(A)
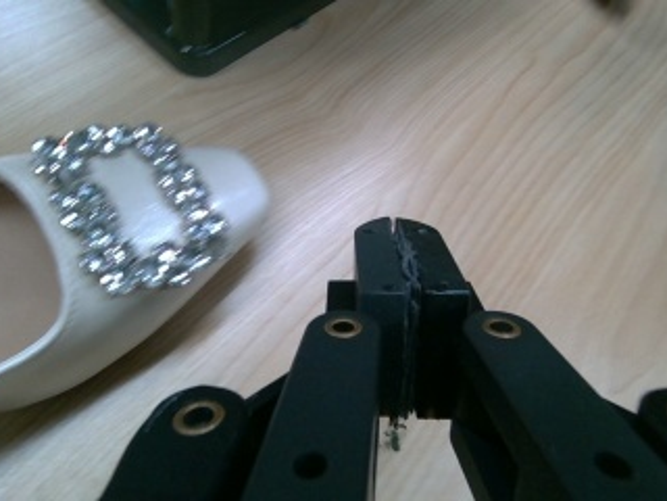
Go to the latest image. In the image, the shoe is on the left.
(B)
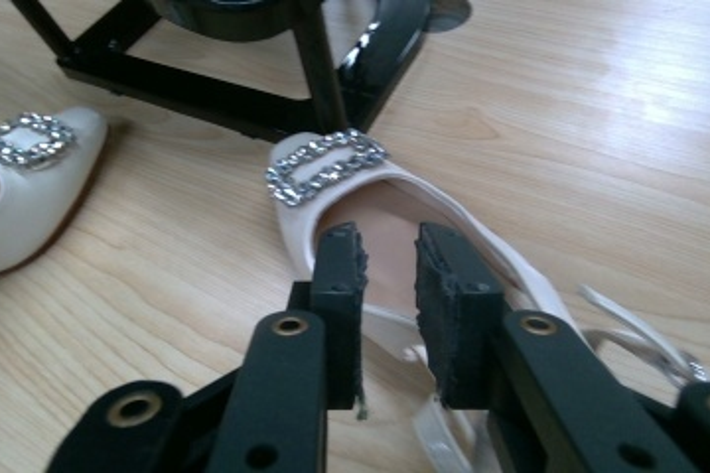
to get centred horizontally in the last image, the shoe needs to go right.
